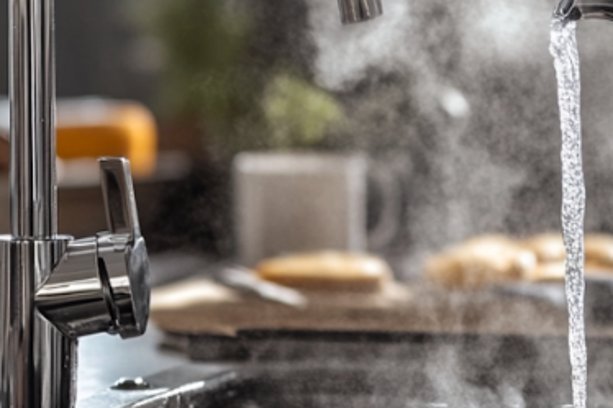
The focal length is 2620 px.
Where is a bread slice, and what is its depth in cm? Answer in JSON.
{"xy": [326, 271], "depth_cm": 173.7}
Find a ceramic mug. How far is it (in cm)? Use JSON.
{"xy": [308, 204], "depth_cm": 189.1}
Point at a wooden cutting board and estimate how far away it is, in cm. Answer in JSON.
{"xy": [438, 312], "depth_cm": 163.2}
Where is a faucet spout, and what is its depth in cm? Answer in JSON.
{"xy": [36, 90], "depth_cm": 128.6}
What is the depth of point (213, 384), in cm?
139.6
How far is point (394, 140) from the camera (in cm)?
206.9
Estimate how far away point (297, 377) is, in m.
1.447
